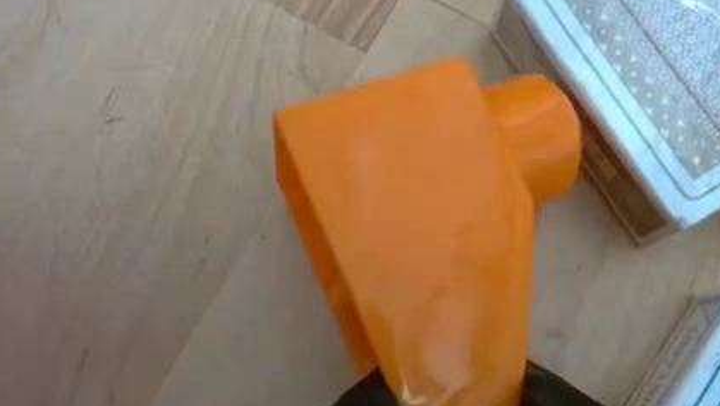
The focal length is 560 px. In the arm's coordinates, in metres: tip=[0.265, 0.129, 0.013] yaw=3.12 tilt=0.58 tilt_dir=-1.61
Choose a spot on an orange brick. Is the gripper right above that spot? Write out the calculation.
Orange brick: at (414, 248)
Going straight down, the gripper lands at: (451, 381)
Offset right in the picture ≈ -0.007 m
Offset up in the picture ≈ 0.021 m
Picture right, in the arm's axes = (cos(yaw), sin(yaw)) = (cos(3.12), sin(3.12)) = (-1.000, 0.022)
Picture up, in the arm's axes = (-sin(yaw), cos(yaw)) = (-0.022, -1.000)
Move = offset right × picture right + offset up × picture up = -0.007 × (-1.000, 0.022) + 0.021 × (-0.022, -1.000) = (0.007, -0.021) m
Target = tip + move = (0.265, 0.129) + (0.007, -0.021) = (0.272, 0.108) m
Length of the move = √(0.007² + (-0.021)²) = 0.022 m
Lined up (within 0.02 m)? 0.022 ≥ 0.02, so no
